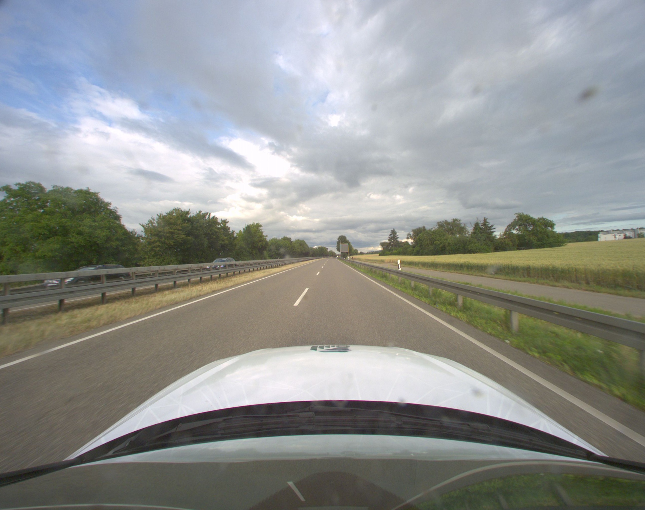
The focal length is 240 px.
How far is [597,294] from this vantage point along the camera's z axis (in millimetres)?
9857

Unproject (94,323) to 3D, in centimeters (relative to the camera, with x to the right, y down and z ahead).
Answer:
(-543, 161, 562)

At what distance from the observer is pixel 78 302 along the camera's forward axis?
8.82 metres

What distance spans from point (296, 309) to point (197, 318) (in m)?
2.54

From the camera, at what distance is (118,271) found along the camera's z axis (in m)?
9.35

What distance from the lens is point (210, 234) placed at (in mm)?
40417

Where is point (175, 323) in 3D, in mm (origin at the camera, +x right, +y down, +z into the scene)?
(-3531, 1600, 5635)

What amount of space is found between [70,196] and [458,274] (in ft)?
133

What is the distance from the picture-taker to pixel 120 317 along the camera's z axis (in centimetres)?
619

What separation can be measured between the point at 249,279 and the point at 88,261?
25.8m

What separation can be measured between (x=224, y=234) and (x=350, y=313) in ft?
150

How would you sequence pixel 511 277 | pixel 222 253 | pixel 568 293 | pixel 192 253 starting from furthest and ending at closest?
pixel 222 253 → pixel 192 253 → pixel 511 277 → pixel 568 293

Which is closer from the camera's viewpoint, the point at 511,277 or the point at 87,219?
the point at 511,277

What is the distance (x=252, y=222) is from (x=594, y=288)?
63403mm

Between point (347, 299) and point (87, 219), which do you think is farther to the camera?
point (87, 219)

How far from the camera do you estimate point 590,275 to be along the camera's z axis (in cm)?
1163

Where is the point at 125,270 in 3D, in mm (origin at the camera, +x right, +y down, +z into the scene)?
(-8034, 667, 9601)

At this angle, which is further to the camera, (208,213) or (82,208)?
(208,213)

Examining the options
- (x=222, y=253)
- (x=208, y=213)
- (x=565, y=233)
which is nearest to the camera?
(x=208, y=213)

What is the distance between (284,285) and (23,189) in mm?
30847

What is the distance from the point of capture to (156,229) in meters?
28.8

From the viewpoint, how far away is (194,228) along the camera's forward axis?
35329 mm

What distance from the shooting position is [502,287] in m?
13.1
